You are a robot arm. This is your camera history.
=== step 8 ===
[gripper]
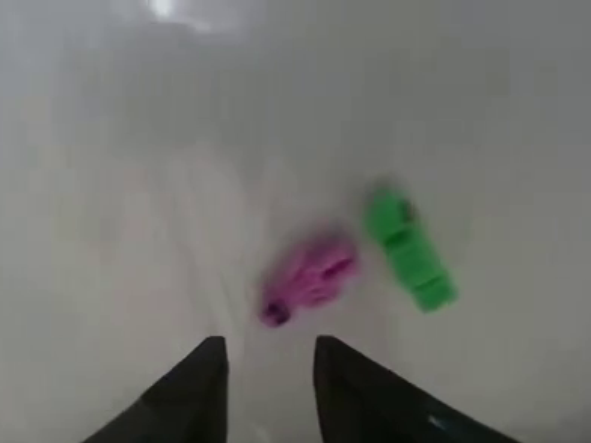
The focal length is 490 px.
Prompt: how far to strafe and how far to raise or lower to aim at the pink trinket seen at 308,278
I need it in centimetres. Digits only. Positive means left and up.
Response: -1.2, +1.1

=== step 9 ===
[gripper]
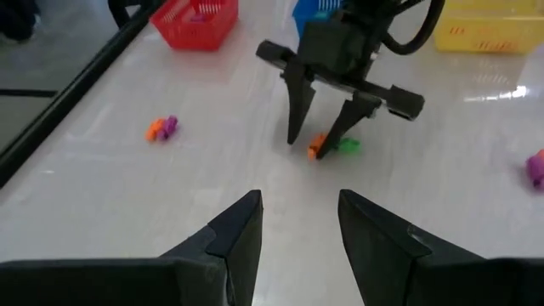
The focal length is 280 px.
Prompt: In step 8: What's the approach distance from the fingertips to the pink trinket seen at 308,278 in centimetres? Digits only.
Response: 2.5

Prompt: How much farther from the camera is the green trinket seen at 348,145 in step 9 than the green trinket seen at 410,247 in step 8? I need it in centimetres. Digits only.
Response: 20.3

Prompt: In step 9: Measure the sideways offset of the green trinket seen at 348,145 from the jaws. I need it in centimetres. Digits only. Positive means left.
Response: -7.7

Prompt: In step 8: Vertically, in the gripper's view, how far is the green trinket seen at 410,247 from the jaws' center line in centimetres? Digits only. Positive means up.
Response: +2.1

